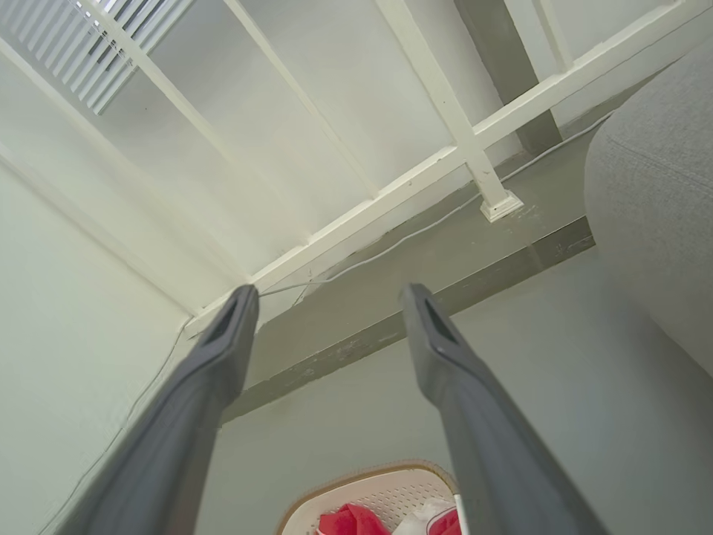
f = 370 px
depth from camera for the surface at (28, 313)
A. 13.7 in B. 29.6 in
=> B
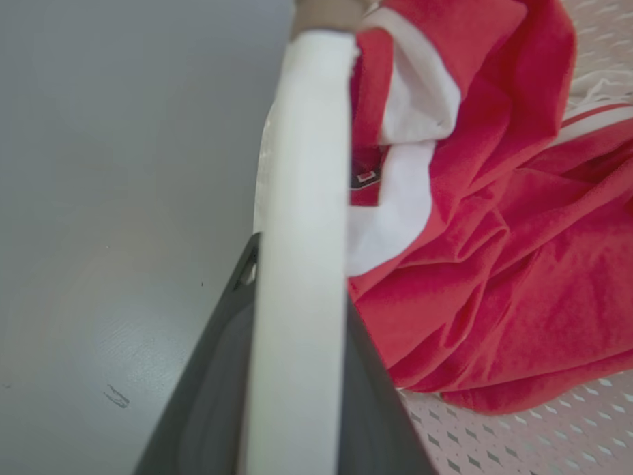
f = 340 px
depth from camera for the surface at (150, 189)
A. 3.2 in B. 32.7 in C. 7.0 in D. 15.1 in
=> C
